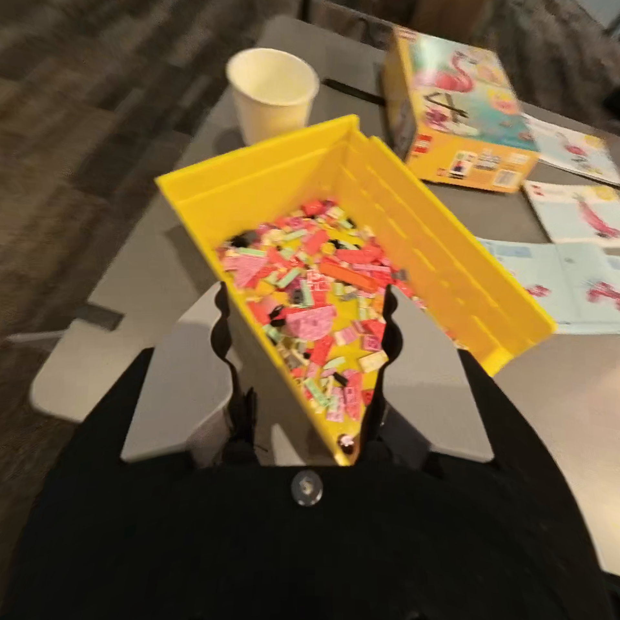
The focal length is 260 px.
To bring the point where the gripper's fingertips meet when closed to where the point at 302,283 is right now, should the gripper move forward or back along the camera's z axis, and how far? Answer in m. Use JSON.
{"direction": "forward", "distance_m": 0.140}

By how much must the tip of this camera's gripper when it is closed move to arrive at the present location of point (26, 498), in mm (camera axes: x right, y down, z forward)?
(-793, 544, 576)

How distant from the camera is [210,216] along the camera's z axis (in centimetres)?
26.2

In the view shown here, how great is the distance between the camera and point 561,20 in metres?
2.61

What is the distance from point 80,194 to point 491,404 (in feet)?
5.01

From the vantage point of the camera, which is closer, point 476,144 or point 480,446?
point 480,446

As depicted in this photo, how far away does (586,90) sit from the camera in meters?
2.13

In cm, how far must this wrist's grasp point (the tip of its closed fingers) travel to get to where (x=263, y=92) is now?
29.2

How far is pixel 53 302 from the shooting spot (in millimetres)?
923

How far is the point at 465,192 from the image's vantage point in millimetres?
409

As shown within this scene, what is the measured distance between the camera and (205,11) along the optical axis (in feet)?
5.69

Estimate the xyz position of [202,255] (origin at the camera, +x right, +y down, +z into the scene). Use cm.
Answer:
(-12.4, -6.3, 30.1)

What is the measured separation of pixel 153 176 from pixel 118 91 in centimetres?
61.4

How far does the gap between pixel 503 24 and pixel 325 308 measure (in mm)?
3744

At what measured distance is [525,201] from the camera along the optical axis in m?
0.42

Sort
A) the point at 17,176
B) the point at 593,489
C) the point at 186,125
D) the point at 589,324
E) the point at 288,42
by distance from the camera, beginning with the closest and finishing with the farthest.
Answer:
the point at 593,489
the point at 589,324
the point at 288,42
the point at 17,176
the point at 186,125

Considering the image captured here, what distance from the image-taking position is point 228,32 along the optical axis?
1.69 m

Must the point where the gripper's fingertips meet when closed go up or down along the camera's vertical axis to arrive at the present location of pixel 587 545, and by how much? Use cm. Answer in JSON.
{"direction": "down", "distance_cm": 5.7}

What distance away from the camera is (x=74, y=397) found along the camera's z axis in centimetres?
23.1

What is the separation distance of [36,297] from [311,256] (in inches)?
44.90

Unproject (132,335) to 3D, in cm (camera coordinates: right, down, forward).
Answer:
(-17.5, 2.5, 25.8)

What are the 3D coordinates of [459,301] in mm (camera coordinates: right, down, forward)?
(157, -9, 274)

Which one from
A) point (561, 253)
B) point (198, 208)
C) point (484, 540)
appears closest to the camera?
point (484, 540)

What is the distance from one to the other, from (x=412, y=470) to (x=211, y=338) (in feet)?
0.24

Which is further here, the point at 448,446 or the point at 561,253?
the point at 561,253

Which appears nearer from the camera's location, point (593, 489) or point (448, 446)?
point (448, 446)

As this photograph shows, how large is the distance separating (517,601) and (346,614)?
2.5 centimetres
